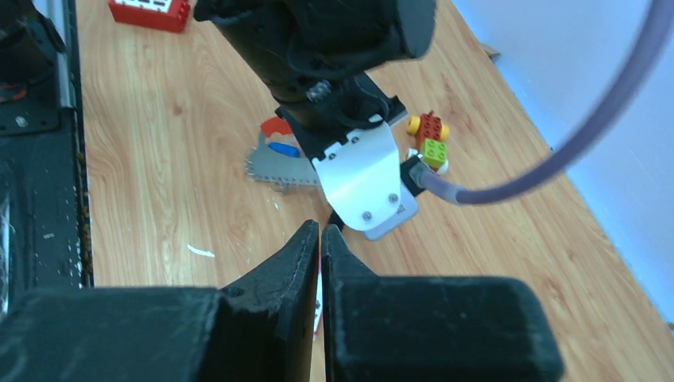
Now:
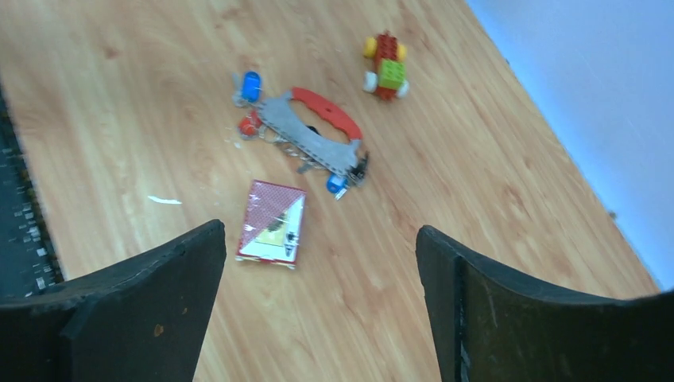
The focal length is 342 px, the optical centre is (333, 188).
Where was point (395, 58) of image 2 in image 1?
[438, 138]
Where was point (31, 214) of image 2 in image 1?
[79, 249]
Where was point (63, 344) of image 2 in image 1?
on the gripper
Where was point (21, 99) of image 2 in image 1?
[97, 144]
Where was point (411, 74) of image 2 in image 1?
[452, 153]
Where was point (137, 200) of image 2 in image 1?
[175, 248]
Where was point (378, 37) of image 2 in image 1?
[422, 116]
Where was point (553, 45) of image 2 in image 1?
[600, 139]
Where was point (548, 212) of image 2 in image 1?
[594, 312]
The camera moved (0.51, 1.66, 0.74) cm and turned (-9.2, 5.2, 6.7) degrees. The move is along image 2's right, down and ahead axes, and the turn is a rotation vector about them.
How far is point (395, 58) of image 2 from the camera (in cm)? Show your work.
Same point in image 1: (438, 138)
Lens distortion: small
Corrected for the turn = (438, 138) rotated by (9.2, -5.2, -6.7) degrees = (398, 71)
Shift in y = 71 - 58 = 13 px
Pixels from centre = 71 - 188 = -117 px
Depth = (focal length * move down - pixels from centre * move ahead) / shift = (342 * 1.66 - (-117) * 0.74) / 13 = (567.72 - (-86.58)) / 13 = 654.3 / 13 = 50.3 cm
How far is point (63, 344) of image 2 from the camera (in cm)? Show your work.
Same point in image 1: it moves with the camera, so can't triangulate
Depth by eye ≈ 6.0 cm
